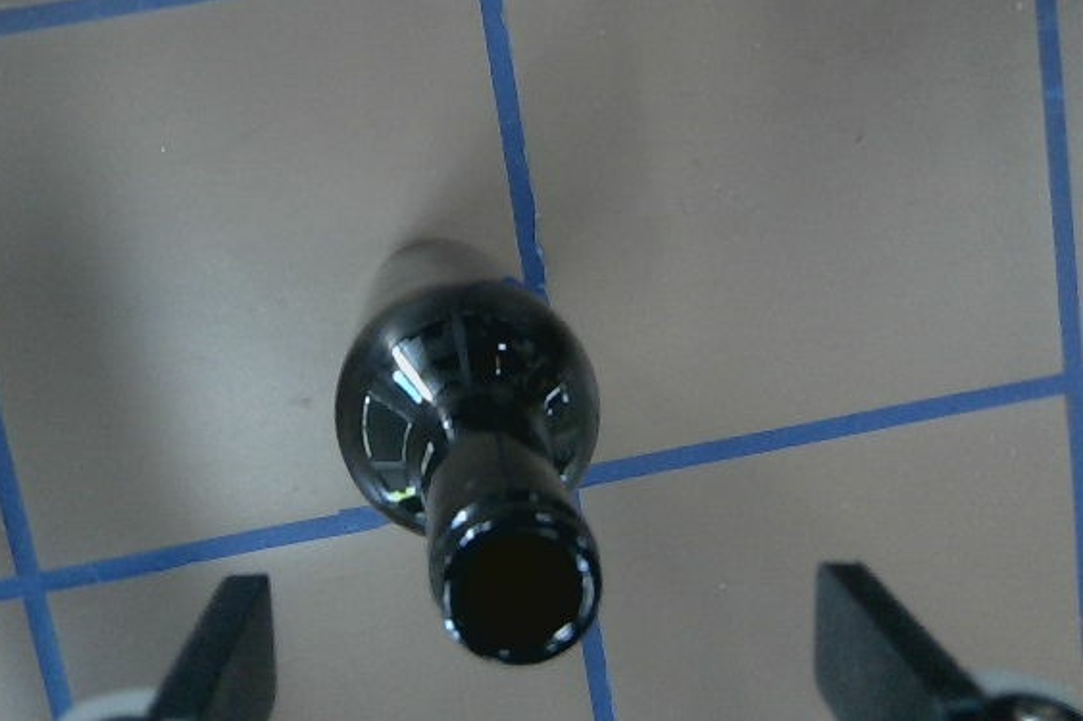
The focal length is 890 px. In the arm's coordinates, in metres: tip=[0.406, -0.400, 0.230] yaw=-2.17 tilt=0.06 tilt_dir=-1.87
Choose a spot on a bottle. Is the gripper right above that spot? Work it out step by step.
Bottle: pixel (464, 398)
Going straight down, the gripper lands at: (539, 587)
Gap right in the image ≈ -0.010 m
Gap up in the image ≈ 0.022 m
Image right, in the arm's axes = (cos(yaw), sin(yaw)) = (cos(-2.17), sin(-2.17)) = (-0.564, -0.826)
Image up, in the arm's axes = (-sin(yaw), cos(yaw)) = (0.826, -0.564)
Move = gap right × image right + gap up × image up = -0.010 × (-0.564, -0.826) + 0.022 × (0.826, -0.564) = (0.024, -0.004) m
Target = tip + move = (0.406, -0.400) + (0.024, -0.004) = (0.430, -0.404) m
Distance to move = √(0.024² + (-0.004)²) = 0.024 m
Lined up (within 0.02 m)? 0.024 ≥ 0.02, so no
